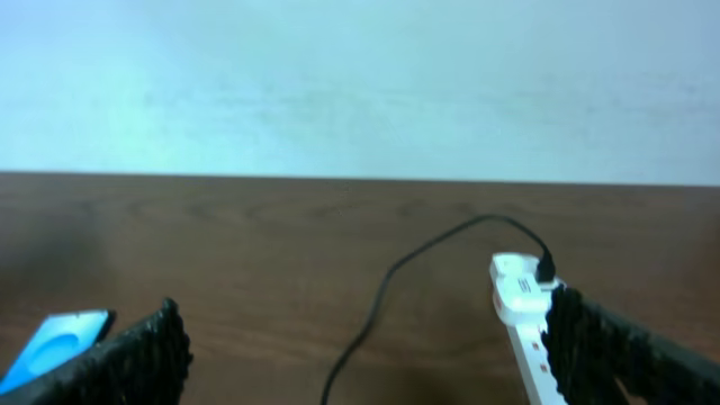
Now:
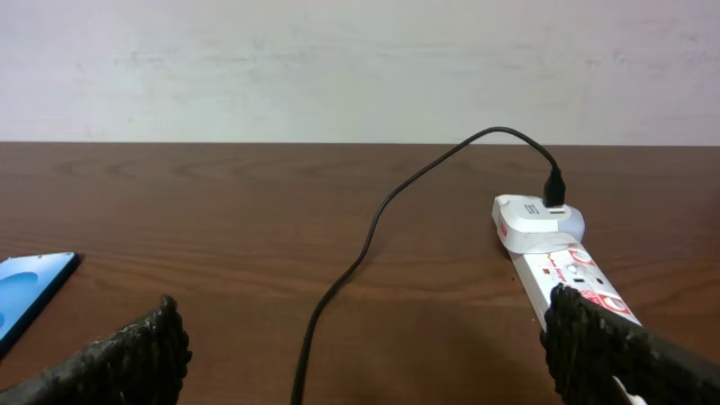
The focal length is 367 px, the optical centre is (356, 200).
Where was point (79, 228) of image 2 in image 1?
[107, 280]
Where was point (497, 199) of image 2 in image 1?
[495, 261]
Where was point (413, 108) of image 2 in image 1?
[418, 147]
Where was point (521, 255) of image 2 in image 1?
[513, 327]
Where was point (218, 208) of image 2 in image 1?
[235, 258]
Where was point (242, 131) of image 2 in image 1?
[253, 165]
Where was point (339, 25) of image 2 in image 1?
[346, 71]
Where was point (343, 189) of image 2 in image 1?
[351, 236]
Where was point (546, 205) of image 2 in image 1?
[538, 280]
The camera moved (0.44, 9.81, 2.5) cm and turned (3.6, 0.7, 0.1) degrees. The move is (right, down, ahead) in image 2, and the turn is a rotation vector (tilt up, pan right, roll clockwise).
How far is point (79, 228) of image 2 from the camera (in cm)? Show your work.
Same point in image 1: (107, 280)
Lens distortion: small
With the camera's turn undone = (107, 280) rotated by (-3.6, -0.7, -0.1) degrees = (96, 306)
Disparity in y = 306 − 228 = 78 px
Pixels from centre = 306 − 200 = 106 px
Depth = (focal length × move down − pixels from centre × move ahead) ÷ disparity = (367 × 9.81 − 106 × 2.5) ÷ 78 = (3600.27 − 265) ÷ 78 = 3335.27 ÷ 78 = 42.8 cm
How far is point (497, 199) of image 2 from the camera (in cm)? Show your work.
Same point in image 1: (495, 261)
Lens distortion: small
With the camera's turn undone = (495, 261) rotated by (-3.6, -0.7, -0.1) degrees = (492, 284)
Disparity in y = 284 − 199 = 85 px
Pixels from centre = 284 − 200 = 84 px
Depth = (focal length × move down − pixels from centre × move ahead) ÷ disparity = (367 × 9.81 − 84 × 2.5) ÷ 85 = (3600.27 − 210) ÷ 85 = 3390.27 ÷ 85 = 39.9 cm
